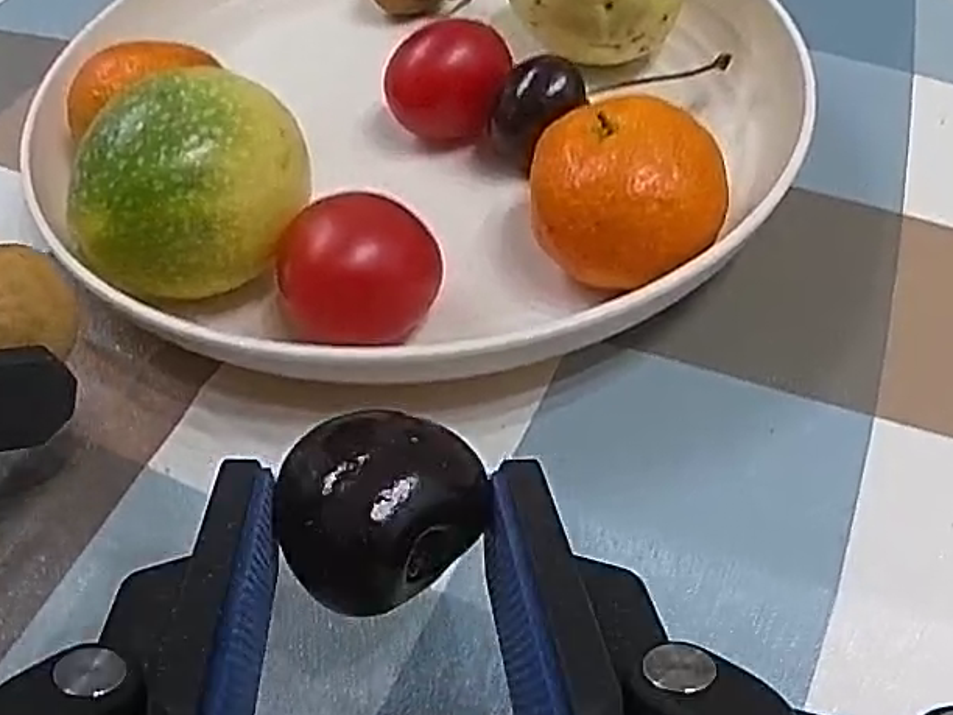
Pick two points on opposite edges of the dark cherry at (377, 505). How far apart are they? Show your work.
Real span ≈ 2.7 cm
Opposite edges: (317, 425), (434, 581)
Apparent span = √((434 − 317)² + (581 − 425)²) = 195 px
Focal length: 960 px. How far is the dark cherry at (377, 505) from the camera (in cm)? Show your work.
Depth = focal length × real span / apparent span = 960 × 2.7 / 195 = 13.3 cm
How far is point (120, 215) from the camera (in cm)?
20.6
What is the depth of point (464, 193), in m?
0.258
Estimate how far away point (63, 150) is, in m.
0.264
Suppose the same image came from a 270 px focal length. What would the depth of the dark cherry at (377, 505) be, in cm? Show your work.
Depth = focal length × real span / apparent span = 270 × 2.7 / 195 = 3.7 cm
